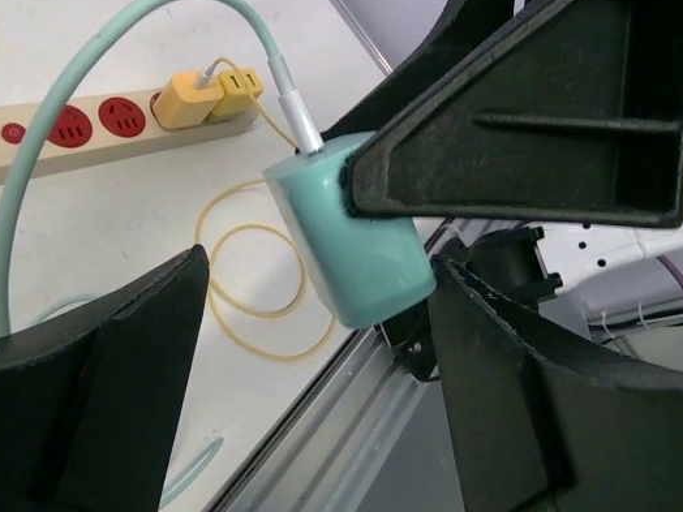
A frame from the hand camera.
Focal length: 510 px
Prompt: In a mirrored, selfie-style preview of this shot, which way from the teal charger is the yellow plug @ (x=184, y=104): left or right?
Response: right

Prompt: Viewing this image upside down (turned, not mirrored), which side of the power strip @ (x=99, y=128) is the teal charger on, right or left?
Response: left

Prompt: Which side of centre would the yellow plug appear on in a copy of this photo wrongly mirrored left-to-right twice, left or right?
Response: left

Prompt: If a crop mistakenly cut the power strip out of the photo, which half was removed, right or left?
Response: left

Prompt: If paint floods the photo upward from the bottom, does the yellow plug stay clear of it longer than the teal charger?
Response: yes

